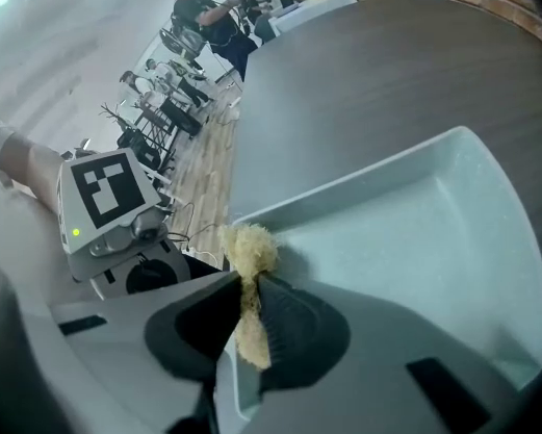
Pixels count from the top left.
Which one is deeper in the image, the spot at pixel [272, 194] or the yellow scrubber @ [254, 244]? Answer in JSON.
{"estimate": "spot at pixel [272, 194]"}

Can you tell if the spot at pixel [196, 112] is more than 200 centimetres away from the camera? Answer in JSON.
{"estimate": true}

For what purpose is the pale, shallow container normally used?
Holding or carrying items

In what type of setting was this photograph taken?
It was taken indoors, in a room with a wood-look floor where several people are present in the background.

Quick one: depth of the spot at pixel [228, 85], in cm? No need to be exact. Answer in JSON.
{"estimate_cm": 251}

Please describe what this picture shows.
A dark two-fingered gripper holds a yellowish, fuzzy object over a pale tray on a grey table, with a device bearing a black-and-white square marker to the left and people in the background.

